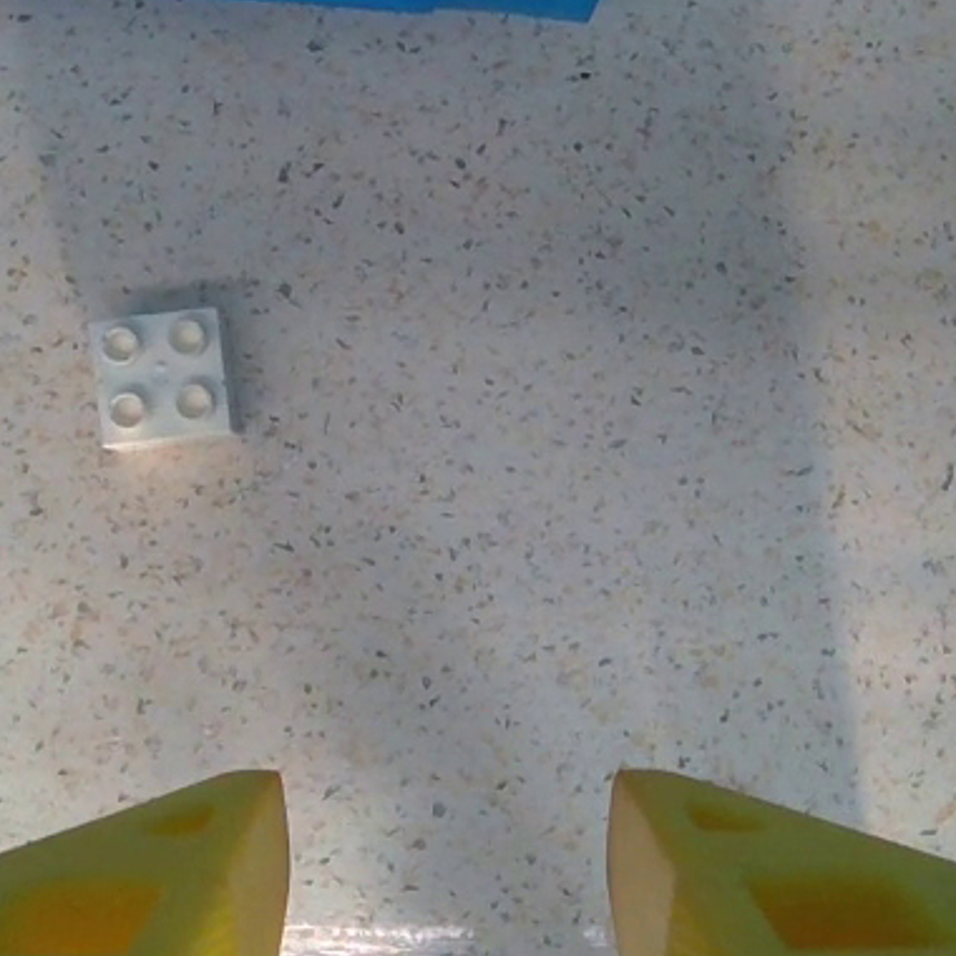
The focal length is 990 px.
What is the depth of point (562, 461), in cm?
26.8
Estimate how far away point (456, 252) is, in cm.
26.8
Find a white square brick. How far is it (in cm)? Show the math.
Location: (167, 376)
Endpoints: (96, 386), (224, 372)
Size in pixels = √((224 − 96)² + (386 − 372)²) = 129 px
Actual size ≈ 3.1 cm
Depth = focal length × actual size / size in pixels = 990 × 3.1 / 129 = 23.8 cm
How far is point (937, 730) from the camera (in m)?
0.27
